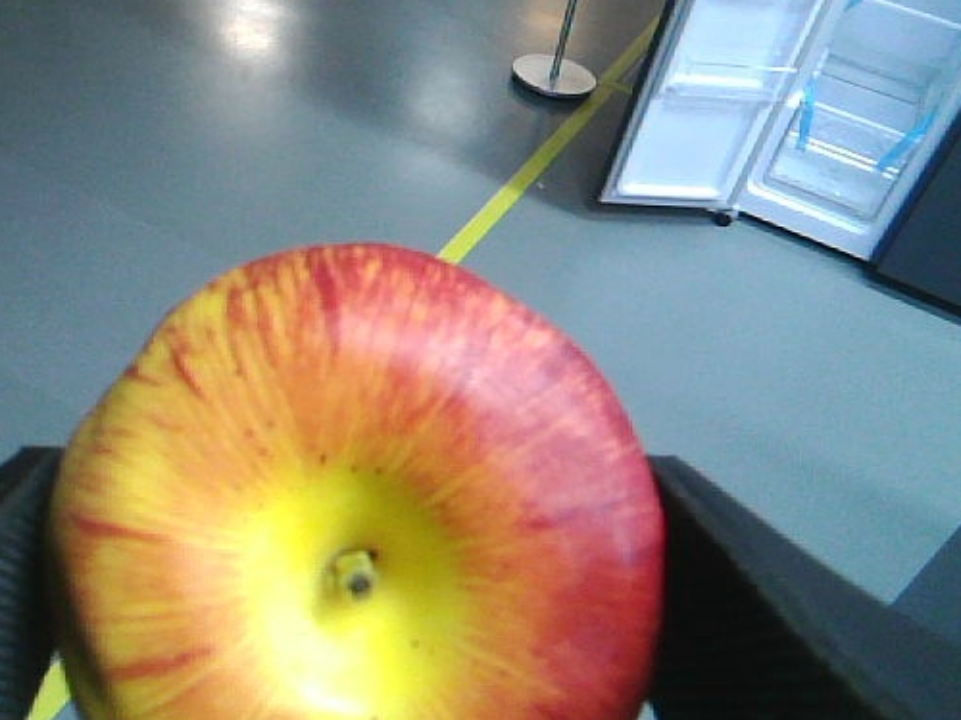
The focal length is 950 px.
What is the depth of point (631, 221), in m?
2.473
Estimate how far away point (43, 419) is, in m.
1.679
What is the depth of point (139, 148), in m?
2.411
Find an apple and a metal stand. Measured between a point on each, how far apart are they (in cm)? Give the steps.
Apple: pixel (354, 523), depth ≈ 10.2 cm
Metal stand: pixel (560, 77), depth ≈ 304.2 cm
Offset across the image ≈ 94.7 cm
Depth offset = 304.2 - 10.2 = 294.0 cm
Total distance = √(offset across the image² + depth offset²) = √(94.7² + 294.0²) = 308.9 cm
